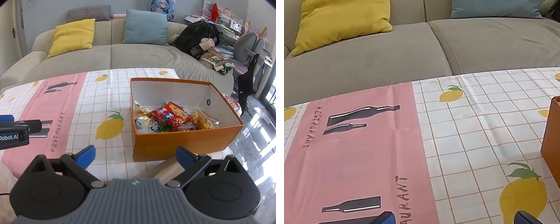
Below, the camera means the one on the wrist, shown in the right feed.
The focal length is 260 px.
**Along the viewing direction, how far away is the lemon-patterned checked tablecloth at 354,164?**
about 45.8 centimeters

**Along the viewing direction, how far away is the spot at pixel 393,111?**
about 58.9 centimeters

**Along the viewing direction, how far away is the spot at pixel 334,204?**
about 38.6 centimeters

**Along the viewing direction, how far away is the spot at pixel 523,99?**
about 57.8 centimeters

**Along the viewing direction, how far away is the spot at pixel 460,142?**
about 47.8 centimeters

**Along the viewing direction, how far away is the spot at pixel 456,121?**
about 53.0 centimeters

